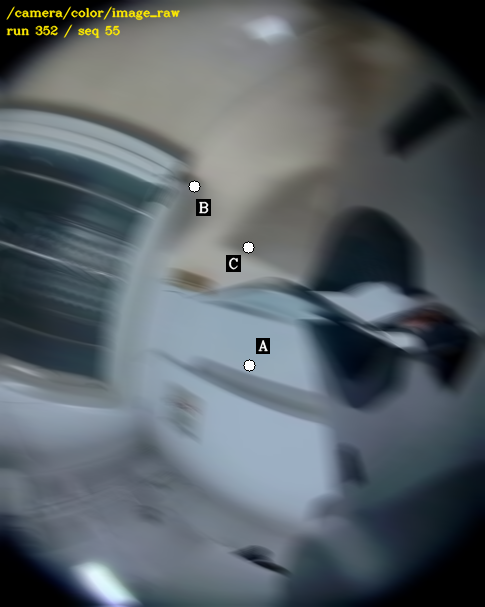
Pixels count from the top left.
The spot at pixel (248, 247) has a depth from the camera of 28.7 cm.
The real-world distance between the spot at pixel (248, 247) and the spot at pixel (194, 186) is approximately 16.0 cm.
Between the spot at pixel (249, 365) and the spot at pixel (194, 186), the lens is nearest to the spot at pixel (194, 186).
